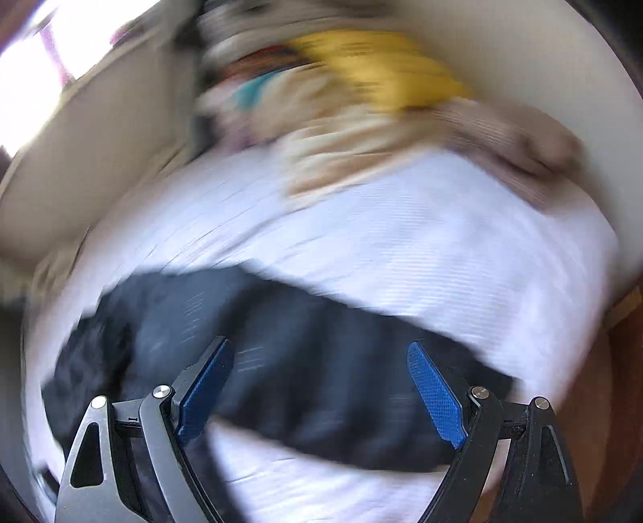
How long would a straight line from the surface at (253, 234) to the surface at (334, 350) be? 9.9 inches
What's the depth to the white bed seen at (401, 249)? 11.7 inches
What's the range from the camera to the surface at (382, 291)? 10.8 inches
